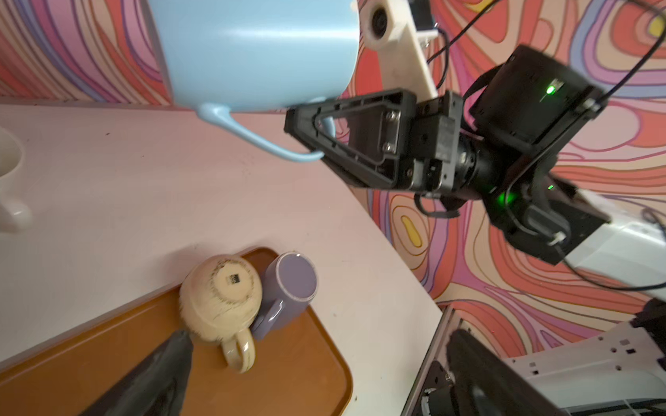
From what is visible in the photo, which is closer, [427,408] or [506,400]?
[506,400]

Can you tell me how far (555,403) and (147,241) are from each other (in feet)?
1.951

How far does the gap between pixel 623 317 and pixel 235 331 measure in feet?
2.450

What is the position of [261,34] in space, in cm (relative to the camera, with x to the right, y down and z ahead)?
(-3.5, -7.9, 12.4)

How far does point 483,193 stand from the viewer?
25.1cm

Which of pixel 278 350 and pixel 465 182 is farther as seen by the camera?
pixel 278 350

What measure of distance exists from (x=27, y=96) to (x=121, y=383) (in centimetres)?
57.4

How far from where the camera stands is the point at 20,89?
14.79 inches

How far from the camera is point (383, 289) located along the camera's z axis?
628 millimetres

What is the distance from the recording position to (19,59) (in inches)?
13.99

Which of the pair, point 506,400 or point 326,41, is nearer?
point 506,400

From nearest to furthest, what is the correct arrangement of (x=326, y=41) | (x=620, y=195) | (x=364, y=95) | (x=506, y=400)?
1. (x=506, y=400)
2. (x=326, y=41)
3. (x=364, y=95)
4. (x=620, y=195)

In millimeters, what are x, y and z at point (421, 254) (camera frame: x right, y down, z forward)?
(252, 123, 783)

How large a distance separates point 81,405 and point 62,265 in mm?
146

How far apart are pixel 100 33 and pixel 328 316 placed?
0.587 meters

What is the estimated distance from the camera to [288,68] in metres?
0.138

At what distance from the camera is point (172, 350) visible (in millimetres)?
83

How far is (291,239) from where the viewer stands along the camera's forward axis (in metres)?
0.540

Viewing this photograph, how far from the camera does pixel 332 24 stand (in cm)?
13.7

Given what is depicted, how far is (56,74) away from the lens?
1.294 ft

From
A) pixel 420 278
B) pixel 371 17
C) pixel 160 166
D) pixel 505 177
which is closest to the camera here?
pixel 371 17

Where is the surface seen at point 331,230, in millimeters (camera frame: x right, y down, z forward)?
(-6, 49, 631)

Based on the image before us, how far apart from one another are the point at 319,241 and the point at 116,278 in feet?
1.174
